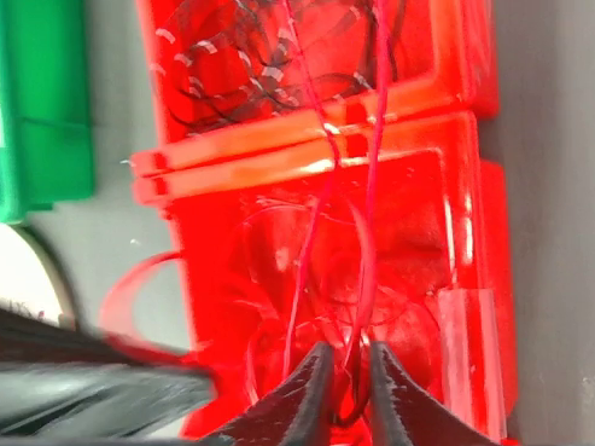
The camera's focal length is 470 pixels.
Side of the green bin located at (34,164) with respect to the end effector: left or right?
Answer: left
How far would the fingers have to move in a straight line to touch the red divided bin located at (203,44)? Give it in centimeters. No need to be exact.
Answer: 19 cm
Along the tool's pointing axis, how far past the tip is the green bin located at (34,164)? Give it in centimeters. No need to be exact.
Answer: 16 cm
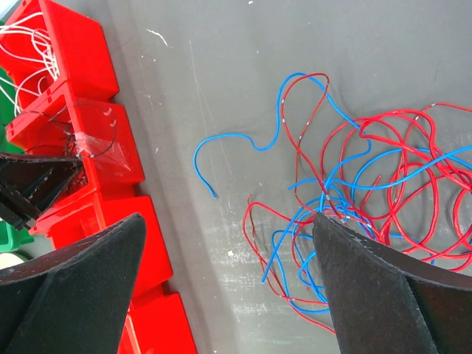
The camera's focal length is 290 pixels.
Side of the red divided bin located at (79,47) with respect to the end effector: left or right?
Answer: left
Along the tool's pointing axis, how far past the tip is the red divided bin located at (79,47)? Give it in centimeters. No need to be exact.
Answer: 25 cm
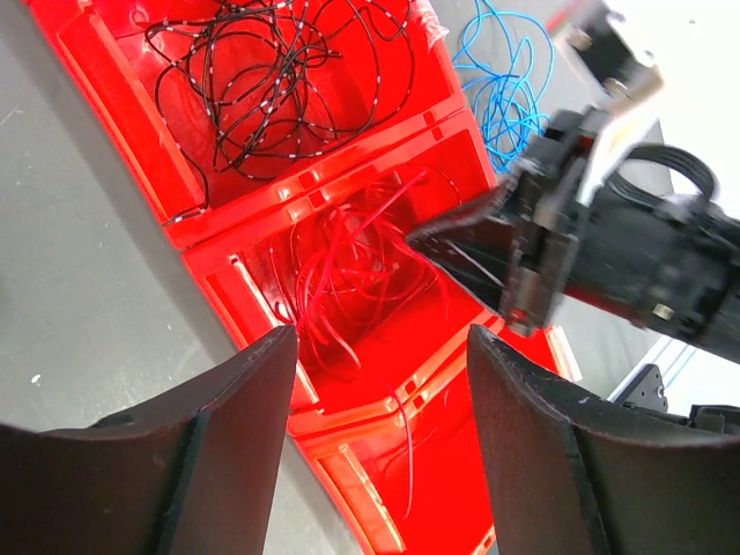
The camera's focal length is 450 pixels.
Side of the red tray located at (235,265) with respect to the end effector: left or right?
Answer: left
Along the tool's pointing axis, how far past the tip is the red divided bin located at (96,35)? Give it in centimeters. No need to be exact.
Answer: 12 cm
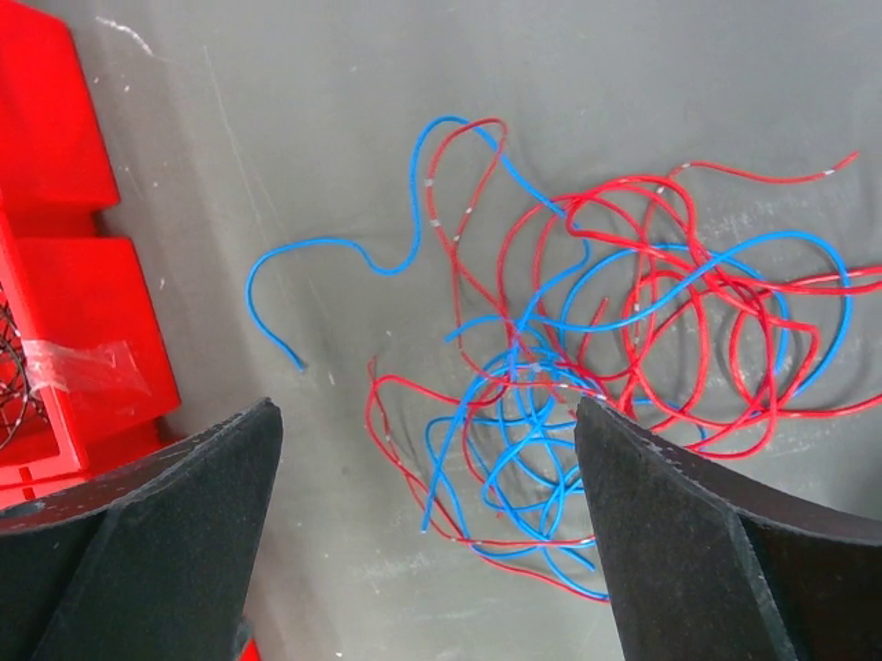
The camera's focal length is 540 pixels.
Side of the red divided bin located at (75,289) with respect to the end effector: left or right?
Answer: left
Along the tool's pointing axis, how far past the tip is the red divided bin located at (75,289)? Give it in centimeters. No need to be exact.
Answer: 10 cm
